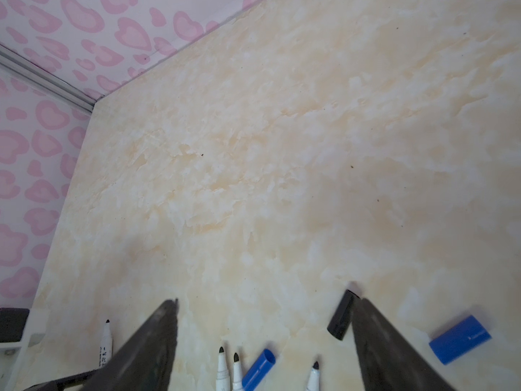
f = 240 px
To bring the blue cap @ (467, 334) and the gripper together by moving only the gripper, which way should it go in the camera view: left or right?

right

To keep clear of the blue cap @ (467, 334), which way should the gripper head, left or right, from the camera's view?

left

